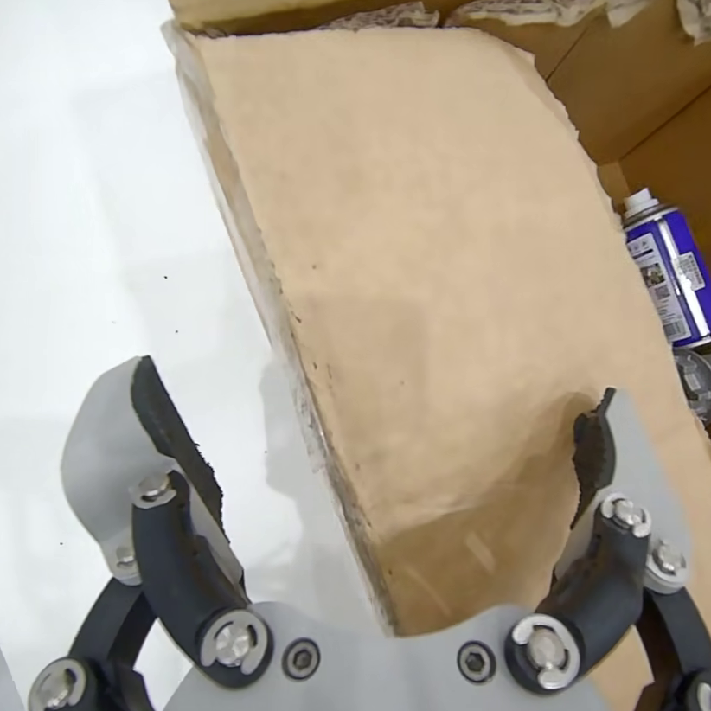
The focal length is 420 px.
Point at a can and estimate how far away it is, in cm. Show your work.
Position in the image: (666, 256)
Endpoints: (638, 192), (704, 344)
Apparent span = √((704 − 638)² + (344 − 192)²) = 166 px
True span ≈ 11.8 cm
Depth = focal length × true span / apparent span = 420 × 11.8 / 166 = 29.9 cm
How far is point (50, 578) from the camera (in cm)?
21.4
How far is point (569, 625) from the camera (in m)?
0.06
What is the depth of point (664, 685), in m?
0.07
